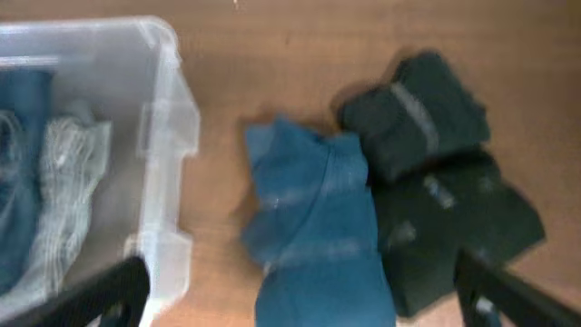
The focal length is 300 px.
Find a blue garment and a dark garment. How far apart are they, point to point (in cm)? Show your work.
Blue garment: at (24, 83), depth ~ 29.4 cm
Dark garment: at (450, 209), depth ~ 28.7 cm
Gap in the image plane ~ 44.3 cm
Depth gap = 29.4 - 28.7 = 0.7 cm
Distance = sqrt(gap in the image plane**2 + depth gap**2) = sqrt(44.3**2 + 0.7**2) = 44.3 cm
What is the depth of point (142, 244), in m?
0.211
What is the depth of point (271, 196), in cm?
29.9
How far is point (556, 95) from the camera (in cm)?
38.2
